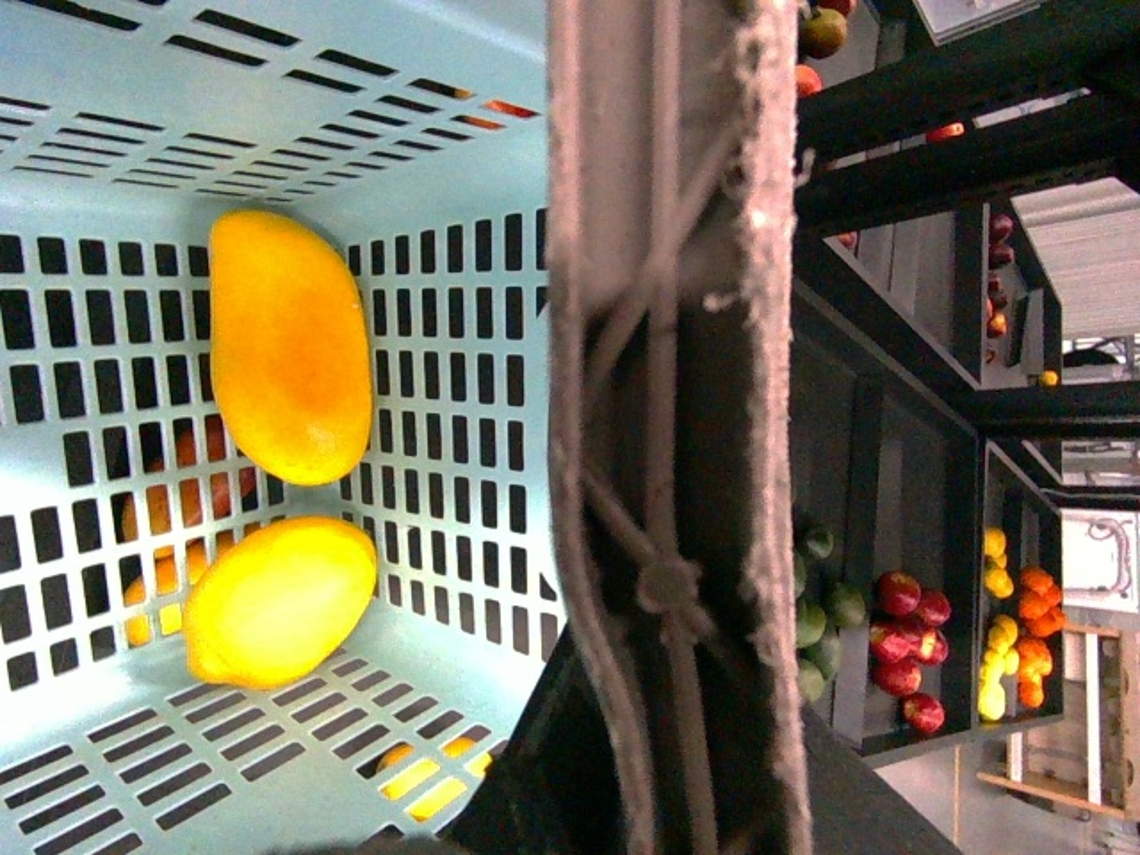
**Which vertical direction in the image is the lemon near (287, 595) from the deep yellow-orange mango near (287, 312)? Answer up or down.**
down

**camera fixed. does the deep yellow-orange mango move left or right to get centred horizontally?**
right

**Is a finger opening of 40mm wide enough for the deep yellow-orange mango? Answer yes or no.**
no

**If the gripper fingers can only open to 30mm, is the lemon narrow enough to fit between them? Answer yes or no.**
no

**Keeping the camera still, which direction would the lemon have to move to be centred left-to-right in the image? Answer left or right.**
right

